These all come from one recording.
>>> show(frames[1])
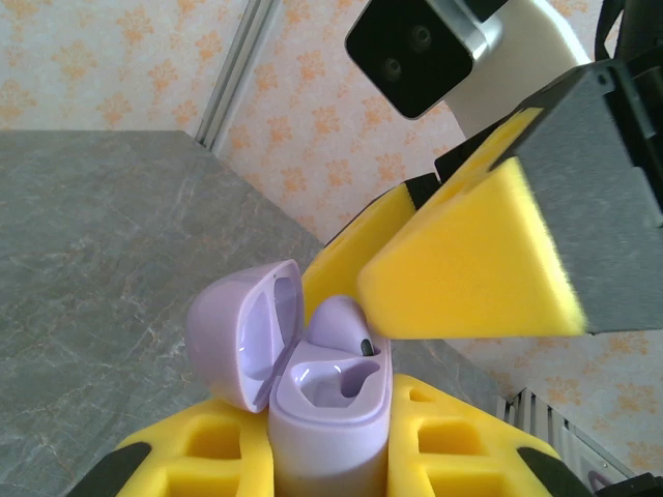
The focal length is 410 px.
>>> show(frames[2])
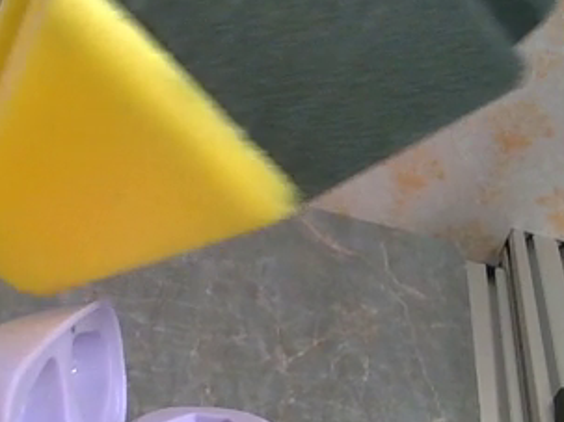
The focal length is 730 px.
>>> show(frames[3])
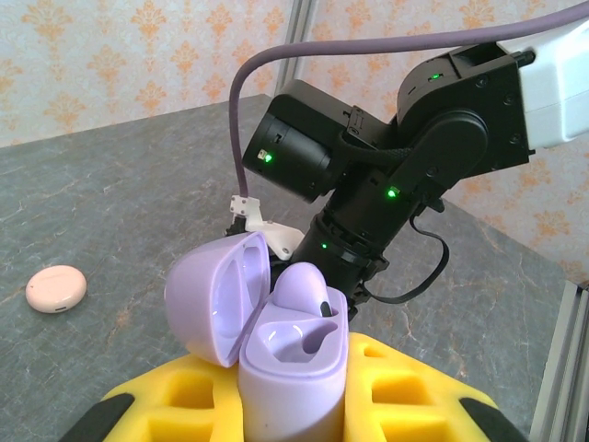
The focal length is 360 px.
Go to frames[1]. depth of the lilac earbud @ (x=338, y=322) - 3.3 inches
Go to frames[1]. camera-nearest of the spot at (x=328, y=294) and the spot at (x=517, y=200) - the spot at (x=517, y=200)
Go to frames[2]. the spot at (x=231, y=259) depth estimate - 23.0 inches
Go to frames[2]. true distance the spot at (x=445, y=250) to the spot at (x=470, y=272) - 1.1 inches
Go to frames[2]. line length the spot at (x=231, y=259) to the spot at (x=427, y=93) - 19.8 inches
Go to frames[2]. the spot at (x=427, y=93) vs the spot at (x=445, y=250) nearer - the spot at (x=427, y=93)
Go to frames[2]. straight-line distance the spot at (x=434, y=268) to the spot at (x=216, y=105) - 22.8 inches
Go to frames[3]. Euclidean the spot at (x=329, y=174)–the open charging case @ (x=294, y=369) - 7.5 inches
